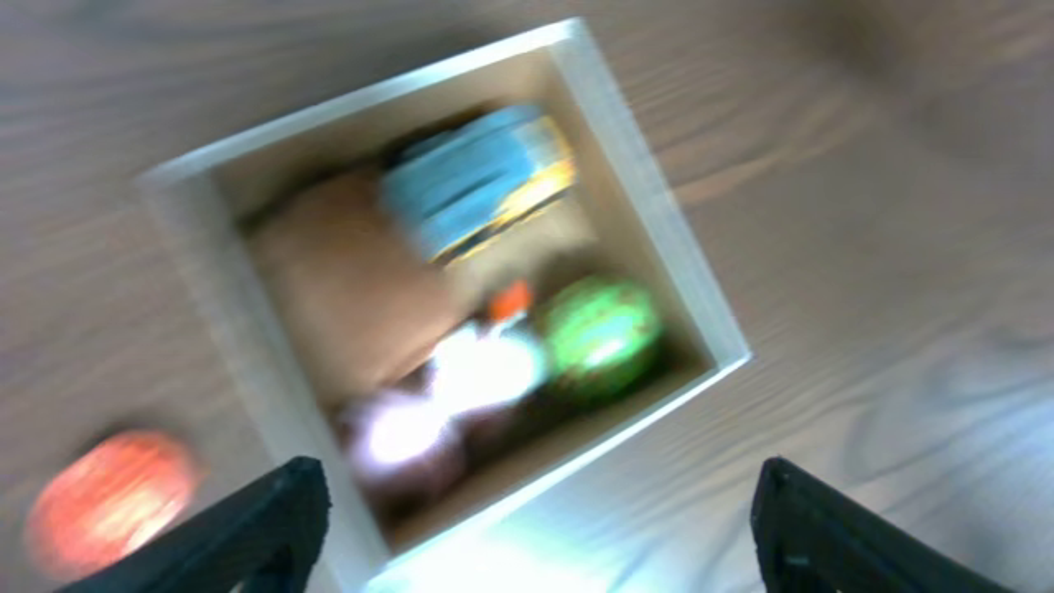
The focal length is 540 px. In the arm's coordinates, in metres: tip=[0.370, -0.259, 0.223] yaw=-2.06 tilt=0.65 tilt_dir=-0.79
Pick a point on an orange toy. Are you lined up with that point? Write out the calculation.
Orange toy: at (119, 494)
Going straight down, the gripper lands at: (449, 420)
Offset right in the image ≈ -0.155 m
Offset up in the image ≈ -0.037 m
Image right, in the arm's axes = (cos(yaw), sin(yaw)) = (cos(-2.06), sin(-2.06)) = (-0.470, -0.883)
Image up, in the arm's axes = (-sin(yaw), cos(yaw)) = (0.883, -0.470)
Move = offset right · image right + offset up · image up = -0.155 · (-0.470, -0.883) + (-0.037) · (0.883, -0.470) = (0.040, 0.154) m
Goal = tip + move = (0.370, -0.259) + (0.040, 0.154) = (0.410, -0.105) m
Length of the move = √(0.040² + 0.154²) = 0.159 m
Lined up (within 0.02 m)? 0.159 ≥ 0.02, so no
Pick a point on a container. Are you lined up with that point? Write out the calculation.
Container: at (616, 228)
Going straight down, the gripper lands at: (449, 420)
Offset right in the image ≈ 0.084 m
Offset up in the image ≈ 0.100 m
Image right, in the arm's axes = (cos(yaw), sin(yaw)) = (cos(-2.06), sin(-2.06)) = (-0.470, -0.883)
Image up, in the arm's axes = (-sin(yaw), cos(yaw)) = (0.883, -0.470)
Move = offset right · image right + offset up · image up = 0.084 · (-0.470, -0.883) + 0.100 · (0.883, -0.470) = (0.049, -0.121) m
Goal = tip + move = (0.370, -0.259) + (0.049, -0.121) = (0.419, -0.380) m
Length of the move = √(0.049² + (-0.121)²) = 0.131 m
Lined up (within 0.02 m)? 0.131 ≥ 0.02, so no
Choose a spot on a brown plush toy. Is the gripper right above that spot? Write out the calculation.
Brown plush toy: at (364, 298)
Going straight down, the gripper lands at: (449, 420)
Offset right in the image ≈ -0.042 m
Offset up in the image ≈ 0.056 m
Image right, in the arm's axes = (cos(yaw), sin(yaw)) = (cos(-2.06), sin(-2.06)) = (-0.470, -0.883)
Image up, in the arm's axes = (-sin(yaw), cos(yaw)) = (0.883, -0.470)
Move = offset right · image right + offset up · image up = -0.042 · (-0.470, -0.883) + 0.056 · (0.883, -0.470) = (0.069, 0.011) m
Goal = tip + move = (0.370, -0.259) + (0.069, 0.011) = (0.439, -0.248) m
Length of the move = √(0.069² + 0.011²) = 0.070 m
Lined up (within 0.02 m)? 0.070 ≥ 0.02, so no
